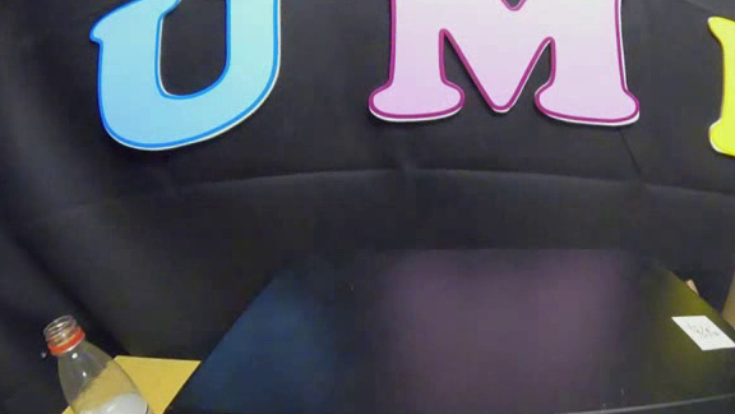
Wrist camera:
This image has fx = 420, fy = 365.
The black toaster oven at pixel (488, 366) appears at a camera distance of 16.3 cm.
In the real scene, the black toaster oven at pixel (488, 366) and pixel (393, 153) are separated by 39.1 cm, point to point.
Going straight from pixel (576, 234) to pixel (493, 395) covers 44.9 cm.
Looking at pixel (407, 323) and pixel (439, 50), the one further back is pixel (439, 50).
The z-distance from the camera to pixel (393, 153) is 52.2 cm.
Ranking pixel (576, 234) and pixel (493, 395) by depth, the farther comes out as pixel (576, 234).
The distance from the camera to pixel (277, 263) is 56.2 cm.
